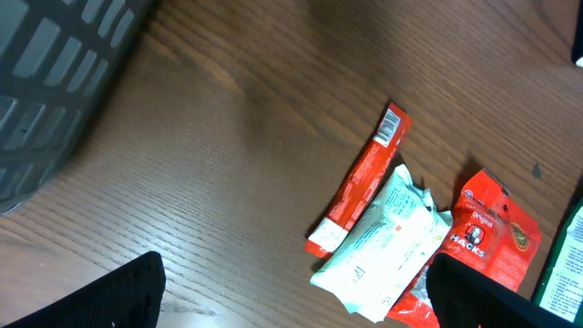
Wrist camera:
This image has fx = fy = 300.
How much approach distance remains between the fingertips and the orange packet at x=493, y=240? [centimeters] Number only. 14.2
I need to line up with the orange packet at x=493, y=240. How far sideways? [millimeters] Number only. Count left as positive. -184
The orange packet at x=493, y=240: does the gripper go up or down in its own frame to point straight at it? down
